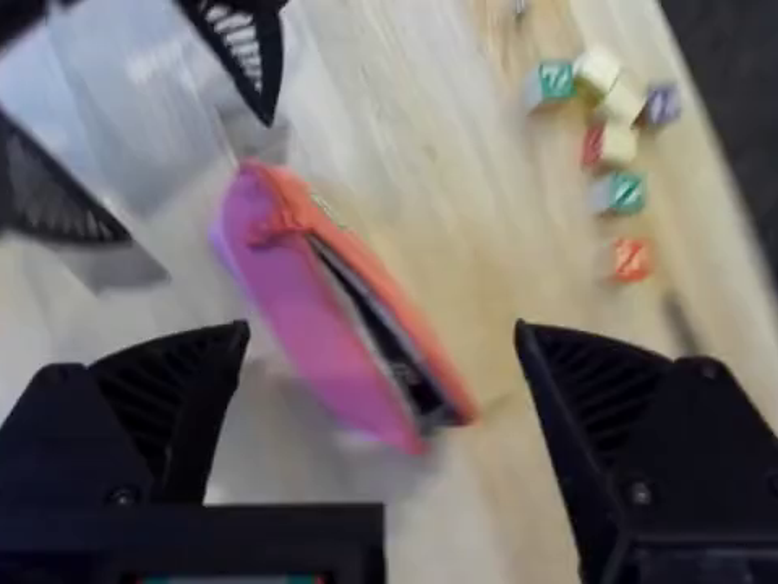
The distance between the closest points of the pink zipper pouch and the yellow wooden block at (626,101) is 263 mm.
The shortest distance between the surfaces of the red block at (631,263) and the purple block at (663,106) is 102 mm.
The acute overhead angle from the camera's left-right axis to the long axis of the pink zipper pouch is 48°.
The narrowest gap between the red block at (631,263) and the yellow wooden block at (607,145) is 61 mm.
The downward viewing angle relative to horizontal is 74°.
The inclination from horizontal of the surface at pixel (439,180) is 0°.
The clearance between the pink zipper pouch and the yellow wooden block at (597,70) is 266 mm.
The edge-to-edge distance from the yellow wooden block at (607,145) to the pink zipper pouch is 232 mm.
